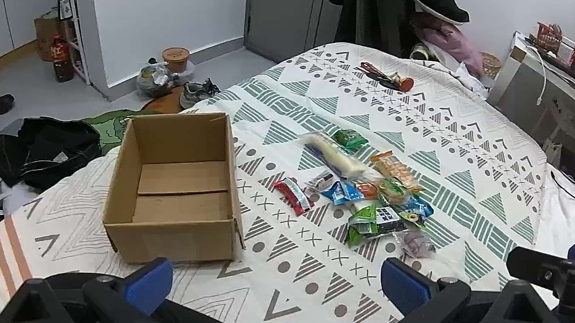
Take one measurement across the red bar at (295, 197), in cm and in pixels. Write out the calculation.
Real span ~ 6.5 cm
Opposite edges: (281, 180), (307, 211)
Span in the image = sqrt((307 - 281)**2 + (211 - 180)**2) = 40 px
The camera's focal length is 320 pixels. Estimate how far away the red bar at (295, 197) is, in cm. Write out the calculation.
Distance = focal length * real span / span in the image = 320 * 6.5 / 40 = 52.0 cm
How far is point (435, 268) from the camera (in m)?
0.409
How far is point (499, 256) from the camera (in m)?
0.443
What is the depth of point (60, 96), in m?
1.388
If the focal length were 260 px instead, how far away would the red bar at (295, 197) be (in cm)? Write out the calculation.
Distance = focal length * real span / span in the image = 260 * 6.5 / 40 = 42.2 cm
